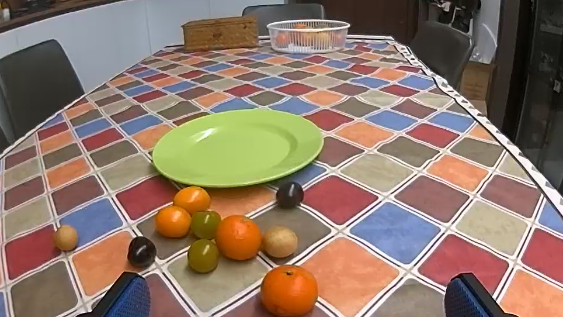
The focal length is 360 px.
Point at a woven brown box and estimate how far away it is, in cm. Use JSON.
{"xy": [219, 32], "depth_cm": 111.8}
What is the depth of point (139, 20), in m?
1.911
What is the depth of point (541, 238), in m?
0.299
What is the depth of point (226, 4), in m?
2.018
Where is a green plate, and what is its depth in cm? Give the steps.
Position in the image: (235, 148)
Edge pixels: (152, 156), (322, 140)
Size in pixels = sqrt((322 - 152)^2 + (156 - 140)^2) = 171 px
Real size ≈ 21.7 cm
Depth = focal length * real size / size in pixels = 360 * 21.7 / 171 = 45.7 cm
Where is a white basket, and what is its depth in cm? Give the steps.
Position in the image: (296, 37)
Edge pixels: (269, 36), (346, 36)
Size in pixels = 346 - 269 = 77 px
Real size ≈ 23.5 cm
Depth = focal length * real size / size in pixels = 360 * 23.5 / 77 = 109.9 cm
